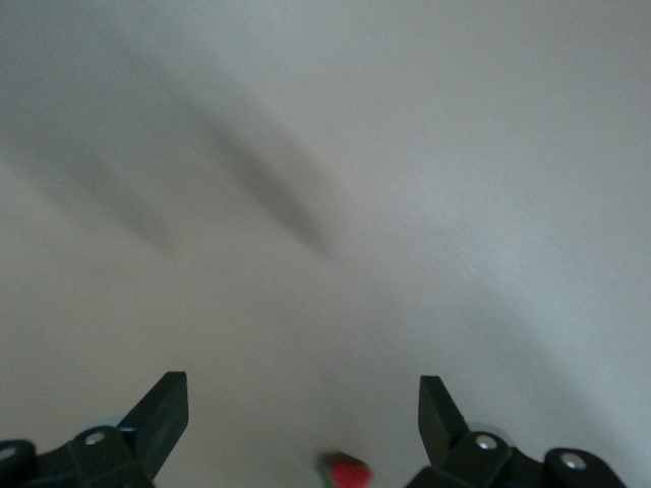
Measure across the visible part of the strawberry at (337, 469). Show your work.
True size ≈ 4.0 cm
Edge pixels: (316, 469), (369, 469)
Size in pixels = 369 - 316 = 53 px
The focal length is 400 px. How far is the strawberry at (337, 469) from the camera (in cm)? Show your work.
Depth = focal length × true size / size in pixels = 400 × 4.0 / 53 = 30.2 cm
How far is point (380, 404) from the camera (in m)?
0.281
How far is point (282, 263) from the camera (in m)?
0.249
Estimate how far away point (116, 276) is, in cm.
25.1
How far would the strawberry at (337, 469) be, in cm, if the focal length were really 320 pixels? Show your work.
Depth = focal length × true size / size in pixels = 320 × 4.0 / 53 = 24.2 cm
